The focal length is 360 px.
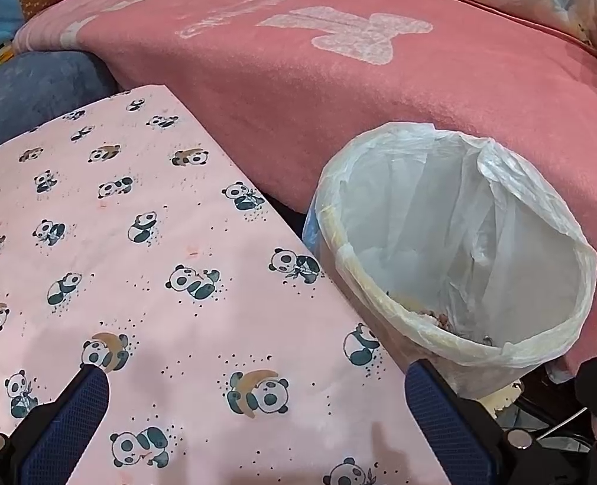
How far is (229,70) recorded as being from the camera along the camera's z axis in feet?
1.455

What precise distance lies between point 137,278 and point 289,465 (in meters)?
0.159

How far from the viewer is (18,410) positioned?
162 millimetres

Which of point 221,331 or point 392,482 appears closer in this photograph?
point 392,482

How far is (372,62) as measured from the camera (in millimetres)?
384

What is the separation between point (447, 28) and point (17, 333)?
0.721m

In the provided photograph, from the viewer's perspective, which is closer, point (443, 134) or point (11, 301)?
point (11, 301)

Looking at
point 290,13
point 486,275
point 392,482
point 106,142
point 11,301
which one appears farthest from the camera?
point 290,13

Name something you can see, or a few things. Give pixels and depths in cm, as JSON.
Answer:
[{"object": "pale pink cloth", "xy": [143, 322], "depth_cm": 21.2}]

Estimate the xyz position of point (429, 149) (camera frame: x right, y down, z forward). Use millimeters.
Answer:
(135, -94, 348)

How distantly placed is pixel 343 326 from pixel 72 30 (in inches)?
31.98

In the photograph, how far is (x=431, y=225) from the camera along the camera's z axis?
1.358 ft

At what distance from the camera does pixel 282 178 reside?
511 millimetres

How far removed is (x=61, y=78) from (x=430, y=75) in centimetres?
66.3

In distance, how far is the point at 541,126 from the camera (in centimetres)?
33.7

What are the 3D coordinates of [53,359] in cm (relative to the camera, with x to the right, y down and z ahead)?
(-15.8, 7.6, 18.8)

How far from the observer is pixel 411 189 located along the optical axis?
379 millimetres

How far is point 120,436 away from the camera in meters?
0.164
